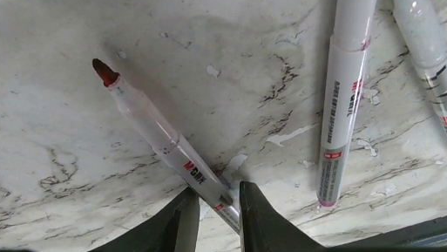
Check the distance from my fingertips to the purple-banded pen at [346, 73].
Answer:
8.0 centimetres
Hey, is the green-tipped pen at [431, 54] within 20 centimetres of your fingertips right now? Return a boolean.
Answer:
true
From the wrist camera view, how far is the red-tipped pen at [149, 121] from the fingertips?
Answer:
5.9 centimetres
